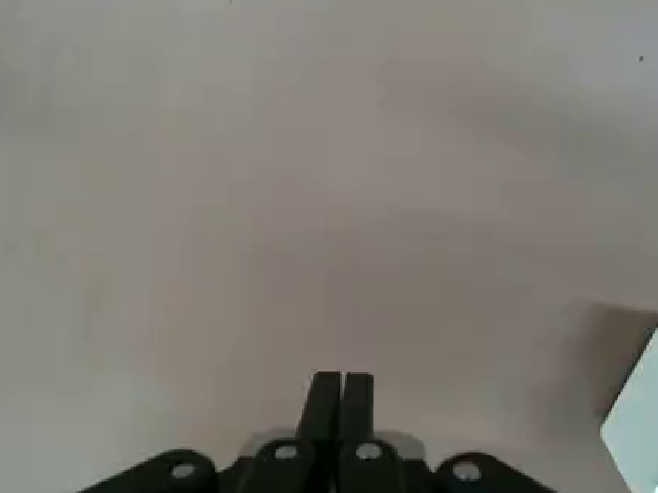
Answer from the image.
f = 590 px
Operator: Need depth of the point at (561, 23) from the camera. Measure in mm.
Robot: Approximately 401 millimeters.
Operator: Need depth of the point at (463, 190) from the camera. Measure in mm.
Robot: Approximately 453 millimeters.
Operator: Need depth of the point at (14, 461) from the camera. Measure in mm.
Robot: Approximately 573 millimeters.
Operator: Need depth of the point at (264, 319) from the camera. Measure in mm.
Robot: Approximately 505 millimeters.
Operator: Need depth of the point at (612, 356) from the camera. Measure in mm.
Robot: Approximately 504 millimeters.
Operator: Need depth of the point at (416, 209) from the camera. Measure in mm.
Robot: Approximately 461 millimeters.
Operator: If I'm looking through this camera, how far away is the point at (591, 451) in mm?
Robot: It's roughly 543 millimeters from the lens.
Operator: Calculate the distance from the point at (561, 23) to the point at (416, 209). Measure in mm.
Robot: roughly 173 millimeters
